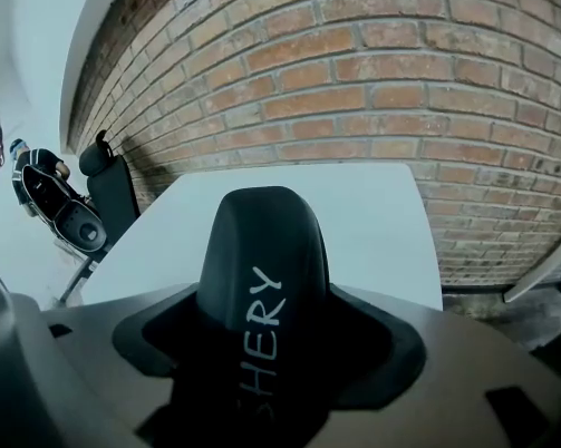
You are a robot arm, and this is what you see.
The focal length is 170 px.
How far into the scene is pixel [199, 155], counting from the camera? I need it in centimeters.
About 54.1 cm.
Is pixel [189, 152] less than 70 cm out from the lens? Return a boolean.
true
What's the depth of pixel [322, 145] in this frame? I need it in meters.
0.389 m.
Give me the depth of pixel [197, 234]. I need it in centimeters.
Roughly 37.4 cm.
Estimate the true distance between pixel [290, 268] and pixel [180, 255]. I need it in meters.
I get 0.343 m.
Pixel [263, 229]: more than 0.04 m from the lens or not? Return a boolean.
true
